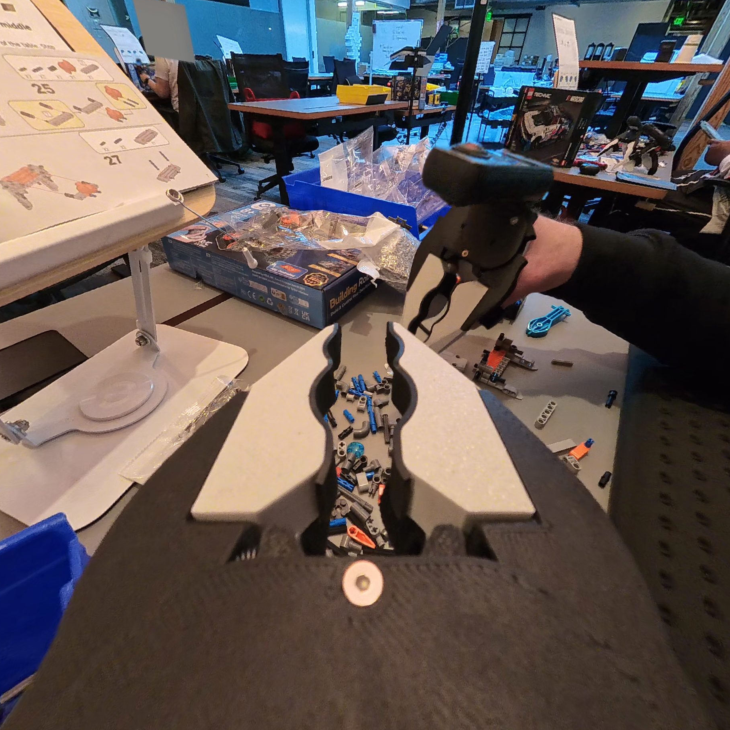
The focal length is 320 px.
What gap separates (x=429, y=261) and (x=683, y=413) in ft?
0.945

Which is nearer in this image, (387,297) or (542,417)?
(542,417)

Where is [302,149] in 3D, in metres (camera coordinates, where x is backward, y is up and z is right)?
(-2.435, 1.651, -0.476)

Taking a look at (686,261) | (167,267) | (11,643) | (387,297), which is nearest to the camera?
(11,643)

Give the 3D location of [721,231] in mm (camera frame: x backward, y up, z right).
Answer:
(-1401, 586, 1568)

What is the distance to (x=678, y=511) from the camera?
24.3 centimetres

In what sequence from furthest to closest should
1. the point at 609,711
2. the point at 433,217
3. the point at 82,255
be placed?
the point at 433,217
the point at 82,255
the point at 609,711

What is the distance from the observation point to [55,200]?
211mm

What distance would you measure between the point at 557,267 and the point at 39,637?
42.4 centimetres

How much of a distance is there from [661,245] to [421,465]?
339 mm

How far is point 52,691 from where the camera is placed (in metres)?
0.043

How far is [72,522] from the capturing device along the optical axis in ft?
0.792

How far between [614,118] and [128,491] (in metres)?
2.997

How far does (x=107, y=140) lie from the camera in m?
0.251

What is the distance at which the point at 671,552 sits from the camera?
8.75 inches

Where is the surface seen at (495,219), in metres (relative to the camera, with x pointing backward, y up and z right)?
(-0.253, 0.115, 0.103)

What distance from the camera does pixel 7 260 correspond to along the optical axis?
0.579 ft

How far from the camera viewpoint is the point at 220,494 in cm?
6.7

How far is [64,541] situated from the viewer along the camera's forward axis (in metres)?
0.153

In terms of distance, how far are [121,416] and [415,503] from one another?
0.337m

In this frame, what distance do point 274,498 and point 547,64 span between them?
23.443 feet

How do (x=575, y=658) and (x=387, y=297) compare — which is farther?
(x=387, y=297)

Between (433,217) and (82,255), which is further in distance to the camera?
(433,217)
